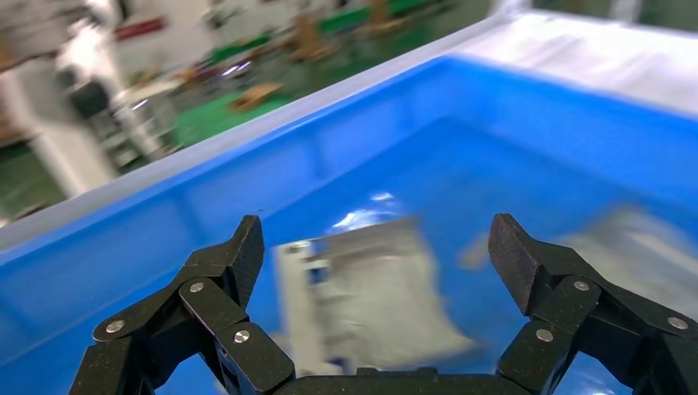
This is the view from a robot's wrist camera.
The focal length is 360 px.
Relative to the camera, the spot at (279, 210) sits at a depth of 14.3 inches.
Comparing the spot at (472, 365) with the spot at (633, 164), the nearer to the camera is the spot at (472, 365).
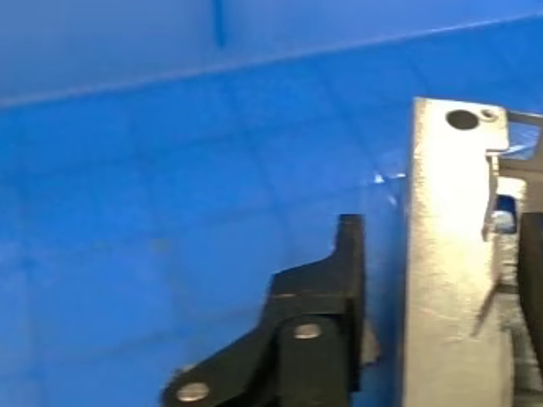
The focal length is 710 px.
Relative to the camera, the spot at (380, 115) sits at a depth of 11.5 inches.
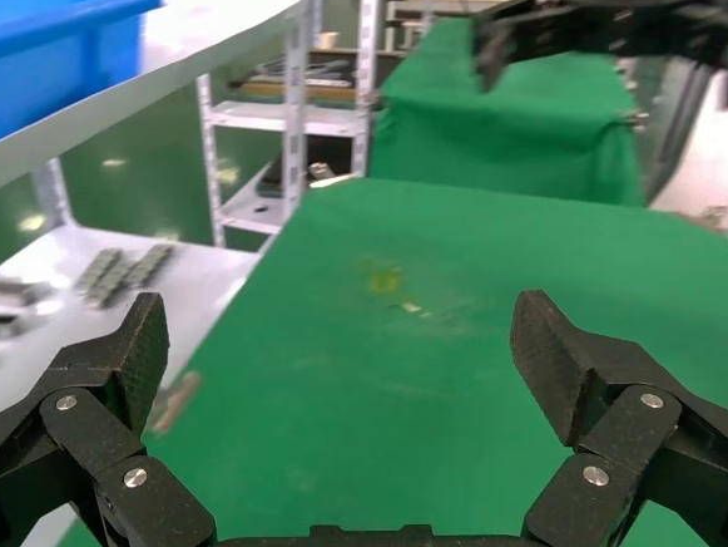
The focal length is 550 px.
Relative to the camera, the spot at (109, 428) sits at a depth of 3.7 inches.
